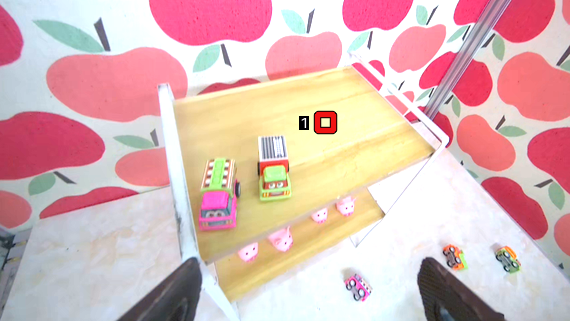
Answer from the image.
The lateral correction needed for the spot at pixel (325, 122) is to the right.
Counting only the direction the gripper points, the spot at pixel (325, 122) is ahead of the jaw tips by 8.3 in.
